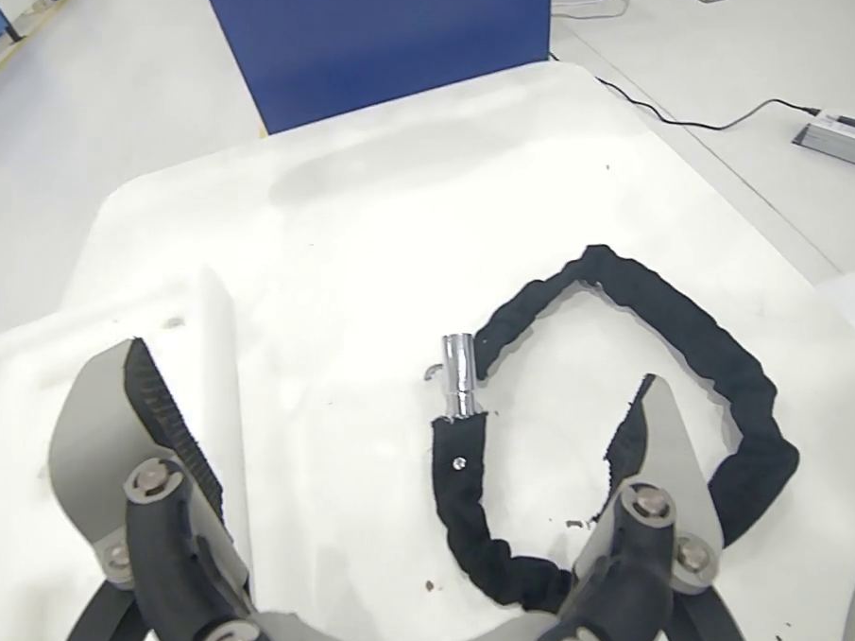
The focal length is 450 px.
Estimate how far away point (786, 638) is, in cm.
18.9
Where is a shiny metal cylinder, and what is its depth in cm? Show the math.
Position in the image: (457, 347)
Edges: (456, 334), (463, 417)
Span in the image = √((463 - 456)² + (417 - 334)²) = 83 px
Physical span ≈ 4.7 cm
Depth = focal length × physical span / span in the image = 450 × 4.7 / 83 = 25.5 cm
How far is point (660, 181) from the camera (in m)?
0.38
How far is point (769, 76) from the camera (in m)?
1.50
